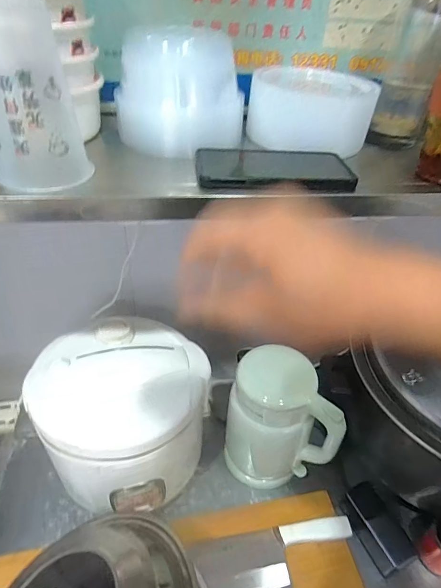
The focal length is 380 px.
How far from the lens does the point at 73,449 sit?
500 millimetres

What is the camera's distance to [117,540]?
0.484 meters

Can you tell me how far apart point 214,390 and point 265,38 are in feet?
2.117

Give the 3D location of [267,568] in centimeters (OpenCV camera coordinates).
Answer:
(7.5, 44.0, 59.3)

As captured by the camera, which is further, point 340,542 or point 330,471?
point 330,471

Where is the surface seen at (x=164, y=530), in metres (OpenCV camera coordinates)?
(-0.078, 0.332, 0.524)

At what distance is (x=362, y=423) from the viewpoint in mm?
695

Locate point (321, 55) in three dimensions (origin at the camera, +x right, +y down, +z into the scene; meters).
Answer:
(0.132, -0.311, 0.504)

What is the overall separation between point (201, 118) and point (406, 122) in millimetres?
268

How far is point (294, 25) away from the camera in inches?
18.92

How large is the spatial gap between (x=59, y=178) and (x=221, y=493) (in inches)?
23.47

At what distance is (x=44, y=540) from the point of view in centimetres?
62.0

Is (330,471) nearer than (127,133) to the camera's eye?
No

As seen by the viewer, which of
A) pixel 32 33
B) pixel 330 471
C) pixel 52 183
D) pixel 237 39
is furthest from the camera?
pixel 330 471

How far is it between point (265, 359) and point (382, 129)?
1.222 ft

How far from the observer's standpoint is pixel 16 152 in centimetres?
32.9

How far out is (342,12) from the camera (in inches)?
18.76

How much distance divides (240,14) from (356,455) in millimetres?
741

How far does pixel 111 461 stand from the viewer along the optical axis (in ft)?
1.674

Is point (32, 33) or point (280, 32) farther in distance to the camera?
point (280, 32)

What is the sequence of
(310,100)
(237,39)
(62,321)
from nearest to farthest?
(310,100) → (237,39) → (62,321)

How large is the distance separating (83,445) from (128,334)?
0.605 feet

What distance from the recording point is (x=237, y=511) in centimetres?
63.7
